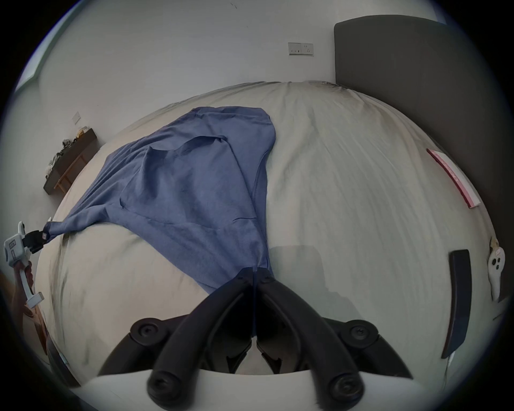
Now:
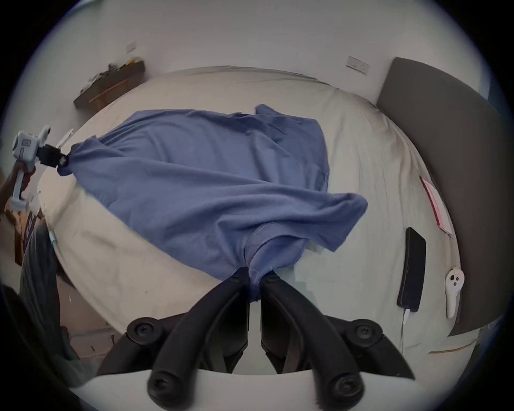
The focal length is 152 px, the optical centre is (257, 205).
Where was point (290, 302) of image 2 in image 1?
on the gripper
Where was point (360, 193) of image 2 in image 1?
[385, 255]
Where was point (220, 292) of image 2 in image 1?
on the gripper
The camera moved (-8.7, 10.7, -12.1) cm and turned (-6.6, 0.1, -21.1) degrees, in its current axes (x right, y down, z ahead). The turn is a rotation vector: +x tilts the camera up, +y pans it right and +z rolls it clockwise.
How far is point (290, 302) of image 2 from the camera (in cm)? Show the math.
Same point in image 1: it moves with the camera, so can't triangulate
Estimated depth ~ 6.5 cm
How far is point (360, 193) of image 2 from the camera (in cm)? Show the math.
Same point in image 1: (385, 255)
Lens distortion: too large to triangulate
Estimated depth ~ 24.5 cm
